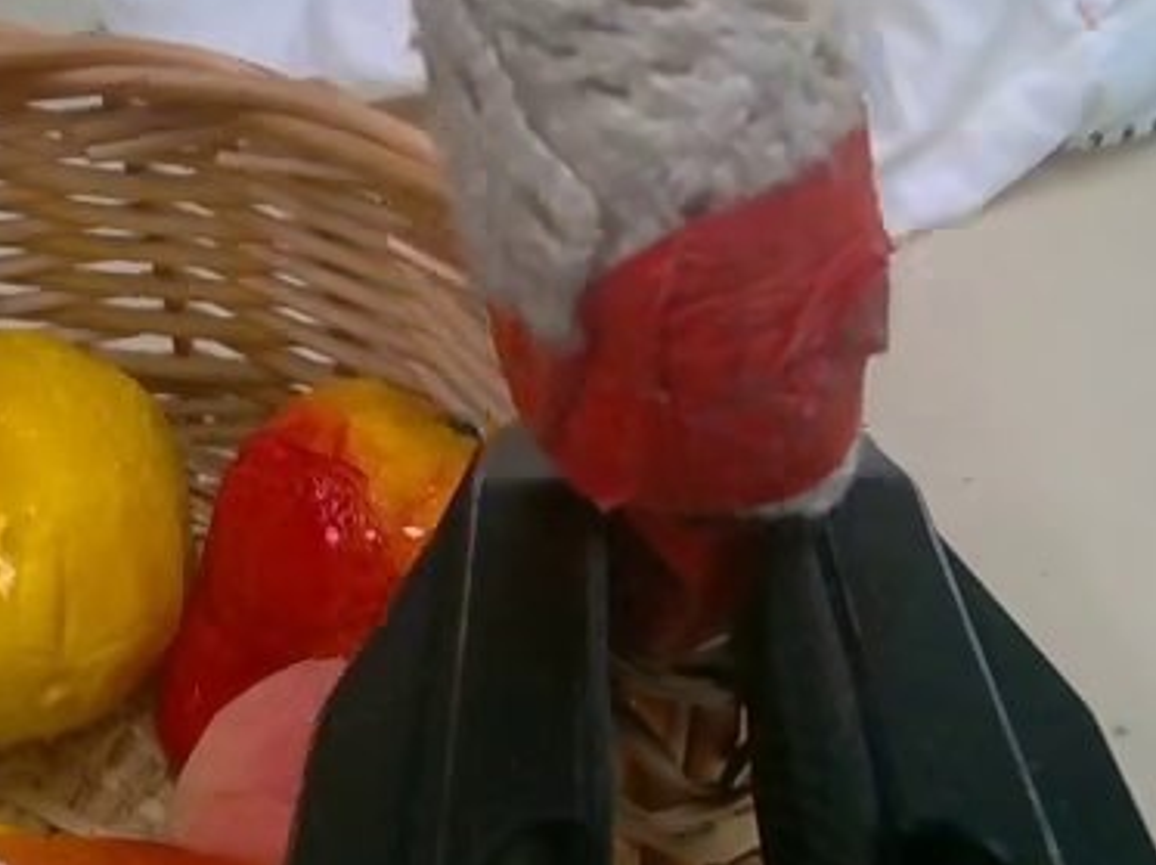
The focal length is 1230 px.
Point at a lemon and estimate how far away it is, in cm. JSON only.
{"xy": [20, 531], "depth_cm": 19.4}
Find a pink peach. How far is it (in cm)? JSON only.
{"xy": [255, 770], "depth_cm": 15.1}
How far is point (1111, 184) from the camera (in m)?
0.383
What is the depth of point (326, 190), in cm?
18.7
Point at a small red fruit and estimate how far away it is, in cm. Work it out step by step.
Pixel: (295, 541)
Opposite edges: (182, 761), (394, 389)
Span in the image = sqrt((394 - 182)^2 + (761 - 389)^2) = 428 px
Real span: about 7.4 cm
Depth = focal length * real span / span in the image = 1230 * 7.4 / 428 = 21.3 cm
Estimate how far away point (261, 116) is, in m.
0.184
